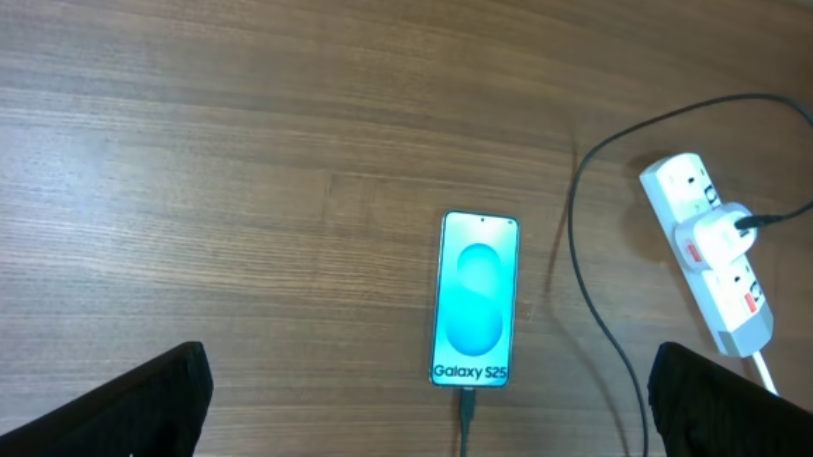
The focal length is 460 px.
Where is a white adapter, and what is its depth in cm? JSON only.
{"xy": [708, 243], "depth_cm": 40.6}
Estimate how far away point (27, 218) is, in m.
0.320
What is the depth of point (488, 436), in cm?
38.8
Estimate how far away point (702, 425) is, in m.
0.079
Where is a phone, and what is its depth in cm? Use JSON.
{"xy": [480, 236], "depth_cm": 39.8}
